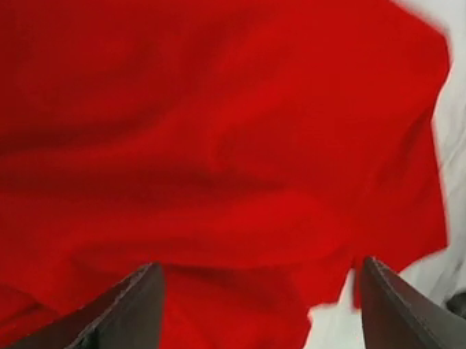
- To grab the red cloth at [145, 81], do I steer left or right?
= left
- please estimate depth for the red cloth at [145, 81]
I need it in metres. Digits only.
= 0.238
